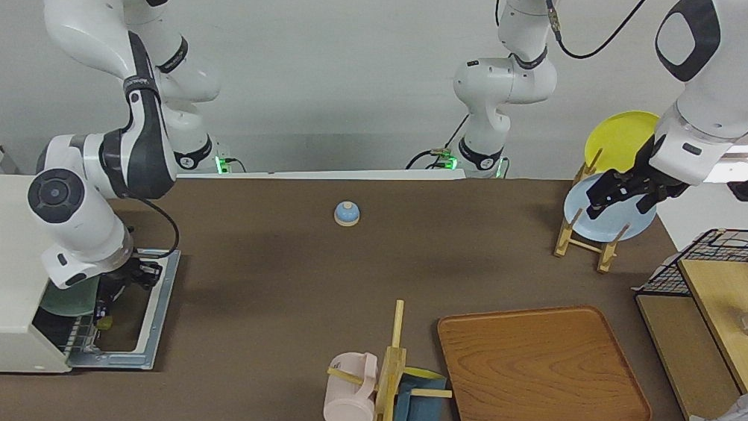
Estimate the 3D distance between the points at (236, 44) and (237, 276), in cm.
93.5
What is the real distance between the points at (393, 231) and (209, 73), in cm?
57.9
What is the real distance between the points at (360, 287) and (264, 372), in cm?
28.8
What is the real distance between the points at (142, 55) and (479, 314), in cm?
79.4
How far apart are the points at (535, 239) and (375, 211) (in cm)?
40.1
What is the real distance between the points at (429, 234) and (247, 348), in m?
0.522
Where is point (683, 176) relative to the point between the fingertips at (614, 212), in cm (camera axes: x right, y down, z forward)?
-3.7, -2.0, -20.0
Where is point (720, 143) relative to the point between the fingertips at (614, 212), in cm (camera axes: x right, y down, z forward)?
0.5, -5.9, -20.4
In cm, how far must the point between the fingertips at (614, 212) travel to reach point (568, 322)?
31.0
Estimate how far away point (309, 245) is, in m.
1.110
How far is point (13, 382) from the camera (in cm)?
89.8
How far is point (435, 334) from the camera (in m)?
0.972
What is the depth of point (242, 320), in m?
0.988
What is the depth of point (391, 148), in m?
1.964
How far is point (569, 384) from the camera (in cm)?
91.1
